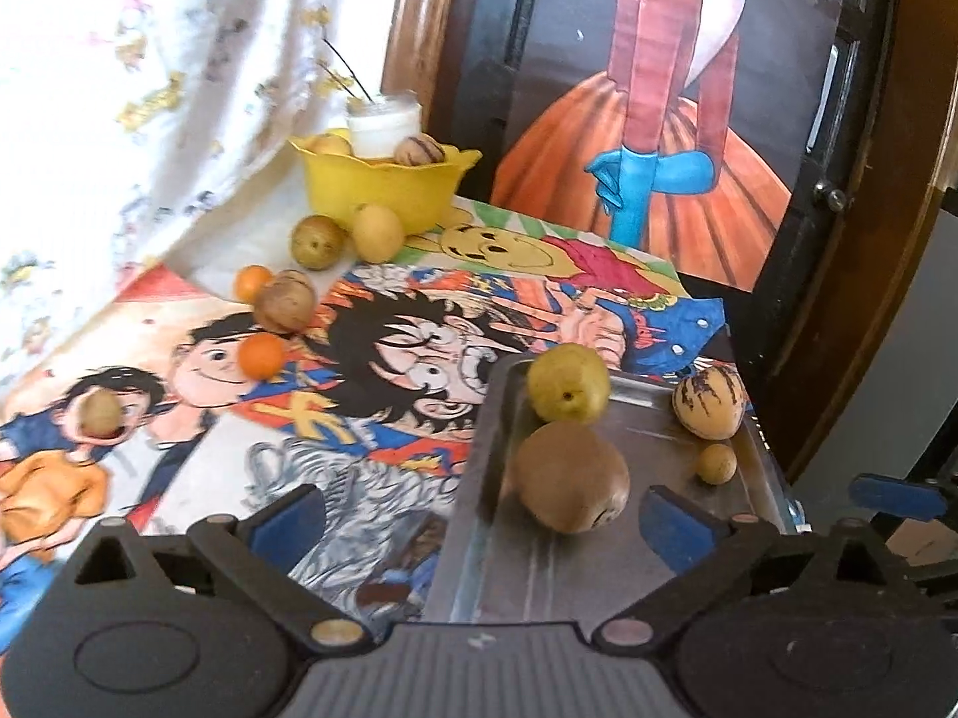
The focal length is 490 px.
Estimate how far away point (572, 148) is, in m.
0.817
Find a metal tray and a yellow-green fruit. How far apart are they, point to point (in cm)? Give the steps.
Metal tray: at (502, 566), depth ≈ 21.7 cm
Yellow-green fruit: at (568, 380), depth ≈ 28.6 cm
Offset in the image plane ≈ 9.5 cm
Depth offset = 28.6 - 21.7 = 6.9 cm
Distance = √(offset in the image plane² + depth offset²) = √(9.5² + 6.9²) = 11.7 cm
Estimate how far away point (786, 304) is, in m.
0.945
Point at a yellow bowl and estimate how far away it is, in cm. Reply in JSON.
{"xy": [343, 183], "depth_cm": 45.8}
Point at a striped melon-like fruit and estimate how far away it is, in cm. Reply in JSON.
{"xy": [709, 401], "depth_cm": 30.4}
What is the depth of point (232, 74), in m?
0.330
